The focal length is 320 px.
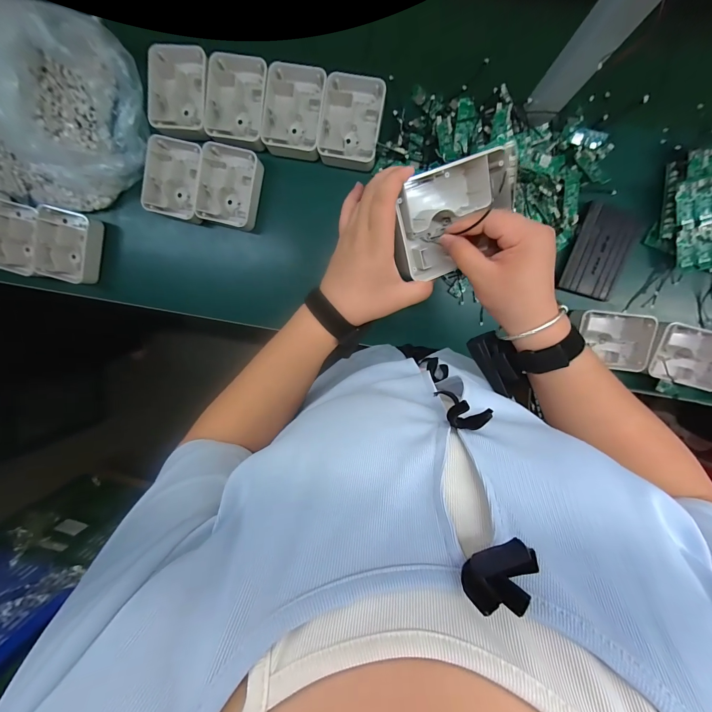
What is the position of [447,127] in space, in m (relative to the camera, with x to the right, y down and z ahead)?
(0.146, -0.361, 0.501)

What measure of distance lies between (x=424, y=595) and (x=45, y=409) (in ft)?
5.12

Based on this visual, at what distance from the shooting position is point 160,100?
53.7 centimetres

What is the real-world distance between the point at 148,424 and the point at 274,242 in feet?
4.55

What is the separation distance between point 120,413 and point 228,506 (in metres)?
1.61

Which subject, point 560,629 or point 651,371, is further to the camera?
point 651,371

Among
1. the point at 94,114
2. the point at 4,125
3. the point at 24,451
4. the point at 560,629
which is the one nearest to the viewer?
the point at 560,629

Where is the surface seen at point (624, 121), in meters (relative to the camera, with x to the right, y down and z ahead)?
(0.443, -0.385, 0.520)

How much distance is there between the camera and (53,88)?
546mm

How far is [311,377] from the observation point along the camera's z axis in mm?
348

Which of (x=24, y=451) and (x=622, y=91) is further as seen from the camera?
(x=24, y=451)

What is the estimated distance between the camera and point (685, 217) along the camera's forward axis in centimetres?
50.5

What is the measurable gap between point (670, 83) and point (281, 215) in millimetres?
672

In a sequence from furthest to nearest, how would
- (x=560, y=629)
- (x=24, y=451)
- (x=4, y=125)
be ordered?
(x=24, y=451) → (x=4, y=125) → (x=560, y=629)

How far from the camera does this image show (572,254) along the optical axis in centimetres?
55.3

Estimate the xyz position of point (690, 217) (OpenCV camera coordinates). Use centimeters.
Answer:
(53.3, -22.0, 50.3)

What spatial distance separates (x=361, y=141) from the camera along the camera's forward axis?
0.55m

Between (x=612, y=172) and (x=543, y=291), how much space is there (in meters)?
0.43

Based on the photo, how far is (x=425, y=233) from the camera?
351mm

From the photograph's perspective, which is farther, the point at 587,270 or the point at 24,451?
the point at 24,451

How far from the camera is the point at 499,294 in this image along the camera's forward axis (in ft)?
0.96

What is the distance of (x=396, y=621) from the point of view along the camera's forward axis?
15.0cm

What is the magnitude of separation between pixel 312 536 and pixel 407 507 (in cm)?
5.7
